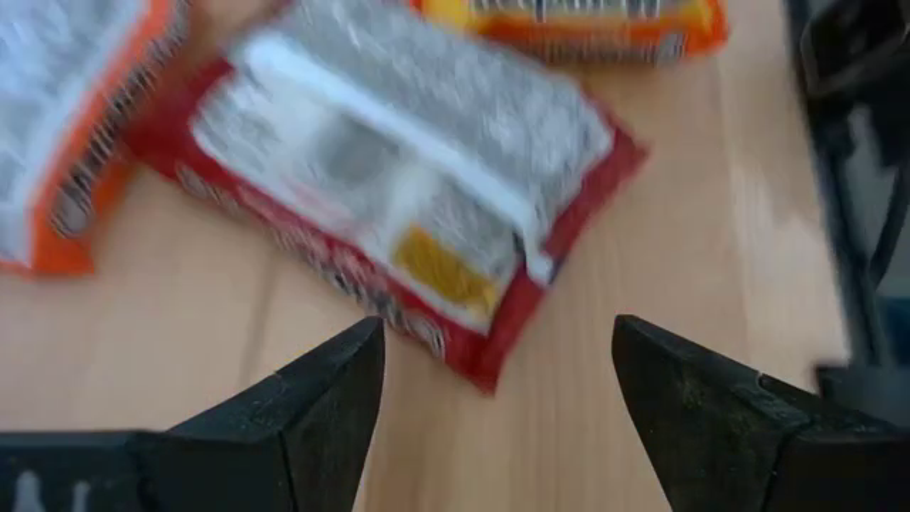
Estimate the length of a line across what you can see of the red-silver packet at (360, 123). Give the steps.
Actual size ≈ 13.6 cm
Endpoints: (241, 43), (562, 259)
Size in the image = sqrt((562 - 241)^2 + (259 - 43)^2) = 387 px
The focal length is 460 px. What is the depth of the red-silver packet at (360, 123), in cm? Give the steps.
Distance from the camera = focal length * actual size / size in the image = 460 * 13.6 / 387 = 16.2 cm
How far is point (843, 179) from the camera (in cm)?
21.5
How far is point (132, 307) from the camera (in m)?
0.159
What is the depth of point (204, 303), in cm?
16.3
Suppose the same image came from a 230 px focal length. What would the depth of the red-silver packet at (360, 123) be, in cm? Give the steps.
Distance from the camera = focal length * actual size / size in the image = 230 * 13.6 / 387 = 8.1 cm
